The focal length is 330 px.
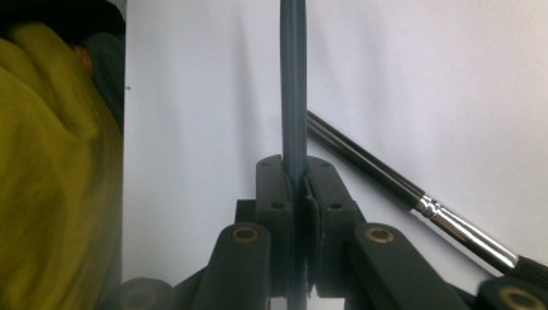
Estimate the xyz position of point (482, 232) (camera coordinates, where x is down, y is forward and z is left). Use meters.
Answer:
(0.036, 0.153, -0.097)

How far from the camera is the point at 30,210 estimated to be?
223 millimetres

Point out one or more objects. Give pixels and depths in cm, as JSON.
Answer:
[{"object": "blue shaft", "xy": [292, 89], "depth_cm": 9.3}]

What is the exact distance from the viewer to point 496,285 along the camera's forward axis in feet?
0.19

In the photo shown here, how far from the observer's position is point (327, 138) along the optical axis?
0.546 feet

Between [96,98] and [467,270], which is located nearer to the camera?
[467,270]

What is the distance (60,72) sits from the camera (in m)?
0.28

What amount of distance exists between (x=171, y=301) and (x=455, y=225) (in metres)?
0.14

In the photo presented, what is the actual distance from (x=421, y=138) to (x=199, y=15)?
15.1cm

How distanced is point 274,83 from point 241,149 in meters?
0.04

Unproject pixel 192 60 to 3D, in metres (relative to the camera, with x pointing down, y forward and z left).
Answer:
(-0.057, 0.194, 0.049)

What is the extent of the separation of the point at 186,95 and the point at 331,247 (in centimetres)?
14.0

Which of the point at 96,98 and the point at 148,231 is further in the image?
the point at 96,98

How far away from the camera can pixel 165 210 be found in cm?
16.7

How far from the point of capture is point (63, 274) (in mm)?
222

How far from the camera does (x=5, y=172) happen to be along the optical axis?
216 mm

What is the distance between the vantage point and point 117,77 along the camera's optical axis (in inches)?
12.28

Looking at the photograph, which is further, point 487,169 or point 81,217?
point 81,217
